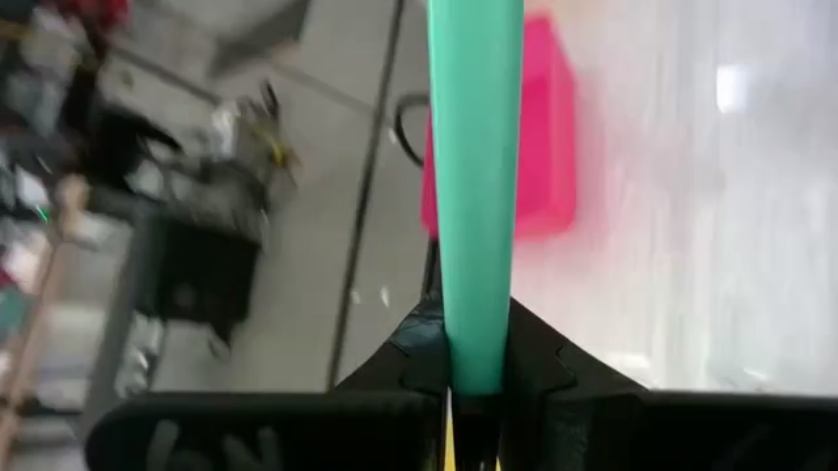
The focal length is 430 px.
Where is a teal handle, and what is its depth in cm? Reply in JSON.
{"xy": [475, 26], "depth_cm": 5.6}
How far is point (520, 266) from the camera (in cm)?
38.3
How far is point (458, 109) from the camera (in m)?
0.060
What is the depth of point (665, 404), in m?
0.035
